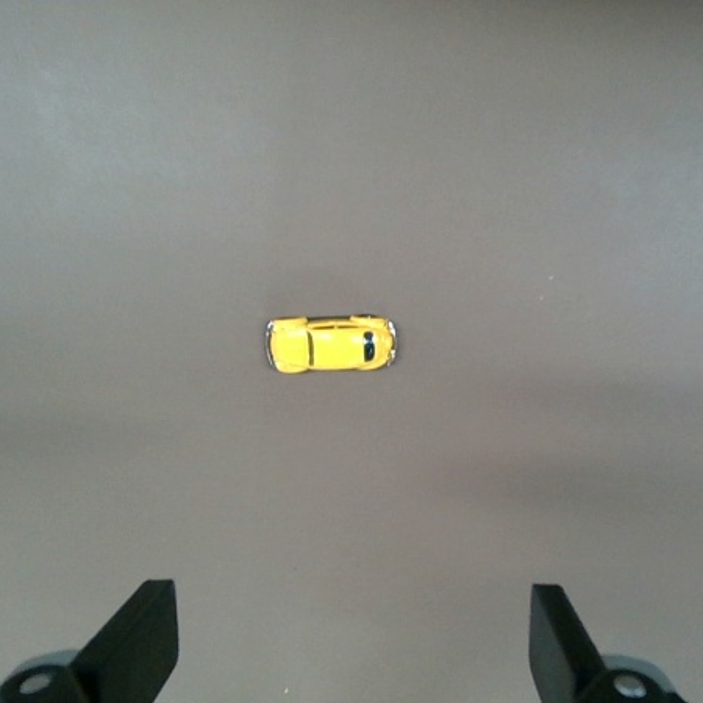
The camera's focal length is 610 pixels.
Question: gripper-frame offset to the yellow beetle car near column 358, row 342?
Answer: left: 0.8 in; up: 1.9 in; forward: 13.8 in

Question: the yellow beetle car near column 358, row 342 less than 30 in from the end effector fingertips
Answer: yes

